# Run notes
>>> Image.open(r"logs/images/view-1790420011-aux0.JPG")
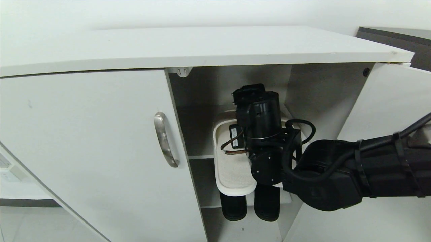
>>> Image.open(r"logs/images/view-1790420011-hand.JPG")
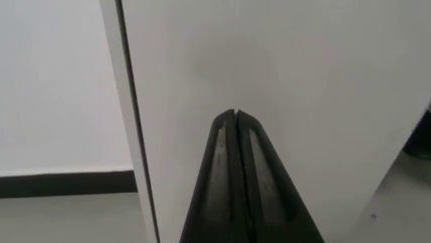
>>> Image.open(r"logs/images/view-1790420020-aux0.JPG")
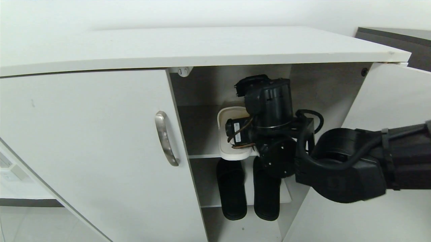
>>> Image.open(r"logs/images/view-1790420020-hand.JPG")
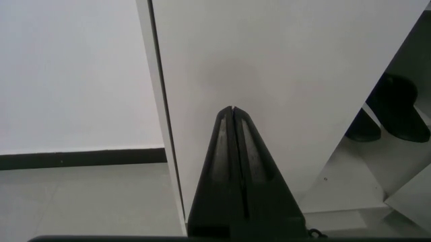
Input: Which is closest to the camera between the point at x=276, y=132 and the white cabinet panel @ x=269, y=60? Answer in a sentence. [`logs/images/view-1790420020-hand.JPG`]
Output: The nearer one is the white cabinet panel @ x=269, y=60.
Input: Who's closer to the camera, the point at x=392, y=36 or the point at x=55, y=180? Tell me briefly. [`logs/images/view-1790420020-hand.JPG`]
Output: Closer: the point at x=392, y=36
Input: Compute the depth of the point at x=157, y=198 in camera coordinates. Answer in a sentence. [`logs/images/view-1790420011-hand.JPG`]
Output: That's 261 millimeters.
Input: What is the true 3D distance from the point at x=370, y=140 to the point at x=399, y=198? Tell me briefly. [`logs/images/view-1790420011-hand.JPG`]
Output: Close to 345 millimeters.
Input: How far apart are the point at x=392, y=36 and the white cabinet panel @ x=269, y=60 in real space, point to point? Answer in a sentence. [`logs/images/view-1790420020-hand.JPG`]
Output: I'd say 108 millimeters.
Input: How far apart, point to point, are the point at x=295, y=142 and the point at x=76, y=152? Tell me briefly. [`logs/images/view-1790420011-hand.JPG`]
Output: Just about 453 millimeters.
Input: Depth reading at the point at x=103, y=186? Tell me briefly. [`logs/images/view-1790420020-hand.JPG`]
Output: About 610 millimeters from the camera.
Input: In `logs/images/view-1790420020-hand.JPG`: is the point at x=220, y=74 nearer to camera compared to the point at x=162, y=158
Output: Yes.
